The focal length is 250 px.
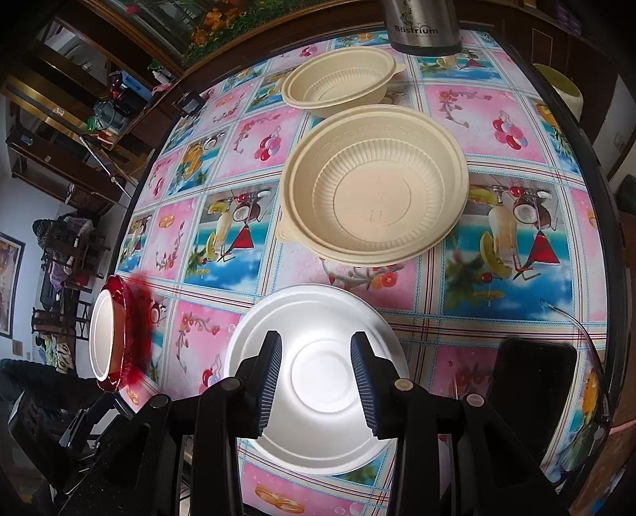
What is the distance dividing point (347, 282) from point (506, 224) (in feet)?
0.484

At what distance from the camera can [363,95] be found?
0.194m

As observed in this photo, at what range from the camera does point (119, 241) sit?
17.36 inches

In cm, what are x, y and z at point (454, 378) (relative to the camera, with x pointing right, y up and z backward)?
(10.2, -7.5, -14.4)

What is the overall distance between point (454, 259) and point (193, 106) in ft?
2.089

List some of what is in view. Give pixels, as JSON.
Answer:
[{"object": "black phone", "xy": [533, 381]}]

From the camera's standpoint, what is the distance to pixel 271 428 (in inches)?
6.14

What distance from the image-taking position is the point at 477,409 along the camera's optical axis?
0.195ft

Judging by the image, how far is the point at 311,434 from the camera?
0.156m

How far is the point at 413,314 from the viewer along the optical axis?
17.0 cm

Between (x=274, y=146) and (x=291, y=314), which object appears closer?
(x=291, y=314)

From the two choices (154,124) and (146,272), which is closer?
(146,272)

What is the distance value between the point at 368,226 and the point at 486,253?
0.335ft

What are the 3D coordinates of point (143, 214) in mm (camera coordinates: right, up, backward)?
(-360, 124, -412)

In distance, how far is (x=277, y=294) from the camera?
16.8 centimetres

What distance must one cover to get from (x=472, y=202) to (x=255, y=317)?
0.652 ft

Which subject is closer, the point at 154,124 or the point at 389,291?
the point at 389,291

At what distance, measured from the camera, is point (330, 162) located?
0.705 feet
